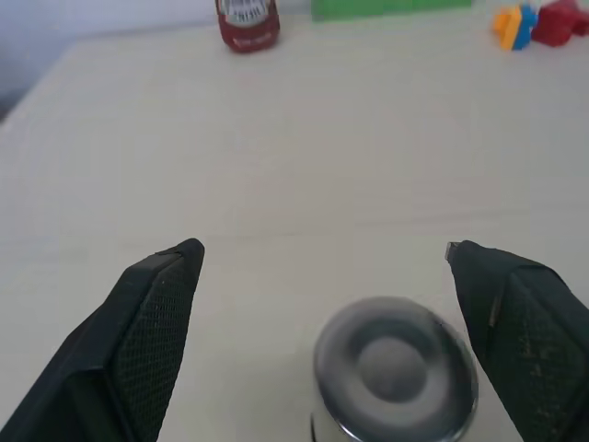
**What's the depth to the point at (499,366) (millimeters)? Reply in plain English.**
The point at (499,366) has a depth from the camera of 76 mm.

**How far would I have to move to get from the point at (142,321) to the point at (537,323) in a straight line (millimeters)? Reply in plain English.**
distance from the point at (142,321) to the point at (537,323) is roughly 70 mm

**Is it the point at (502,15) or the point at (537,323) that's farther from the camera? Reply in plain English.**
For the point at (502,15) versus the point at (537,323), the deeper object is the point at (502,15).

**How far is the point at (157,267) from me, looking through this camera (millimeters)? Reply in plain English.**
In this image, the depth of the point at (157,267) is roughly 76 mm.

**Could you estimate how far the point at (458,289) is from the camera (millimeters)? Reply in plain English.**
Relative to the camera, the point at (458,289) sits at a depth of 94 mm.

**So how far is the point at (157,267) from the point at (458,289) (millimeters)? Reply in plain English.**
The straight-line distance between the point at (157,267) and the point at (458,289) is 74 mm.

